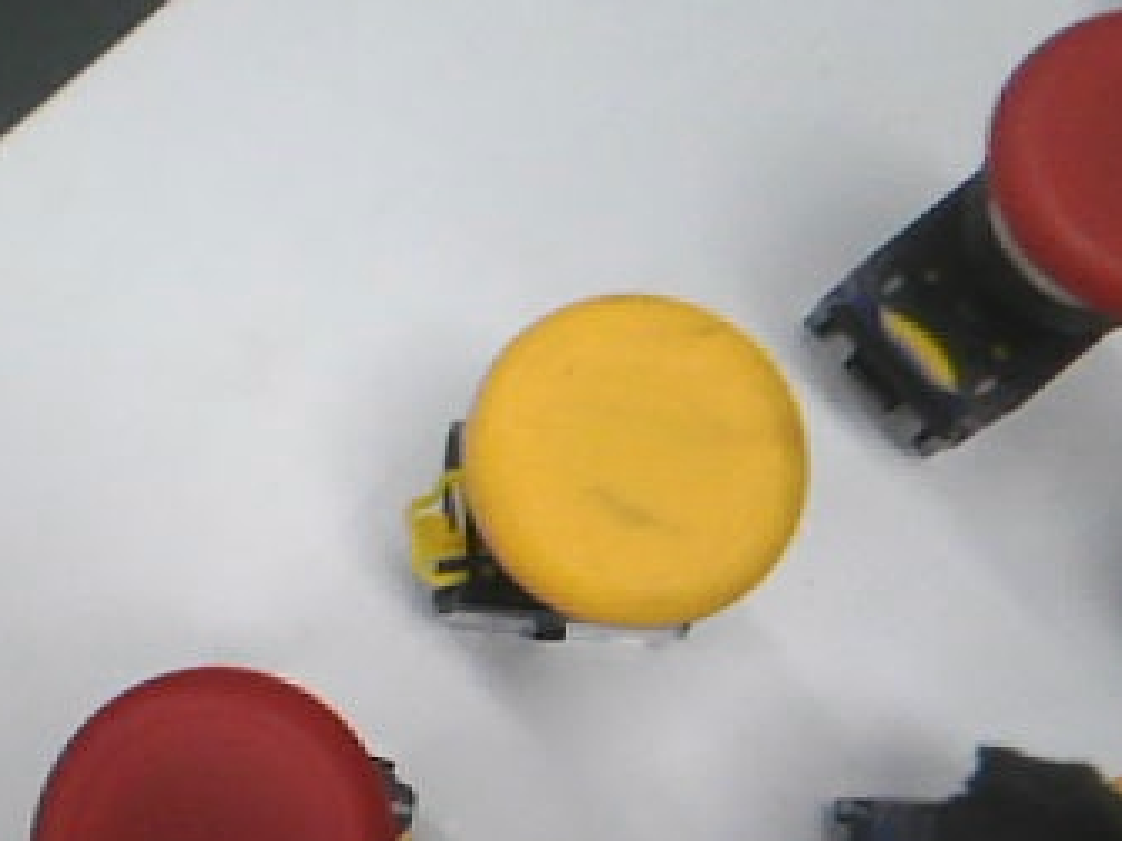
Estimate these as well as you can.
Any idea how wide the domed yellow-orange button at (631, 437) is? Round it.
I'd estimate 4 cm.

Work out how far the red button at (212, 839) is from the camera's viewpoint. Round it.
About 17 cm.

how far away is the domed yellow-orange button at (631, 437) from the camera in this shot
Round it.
Around 18 cm.

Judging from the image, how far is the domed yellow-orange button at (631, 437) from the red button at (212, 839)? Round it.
Roughly 6 cm.

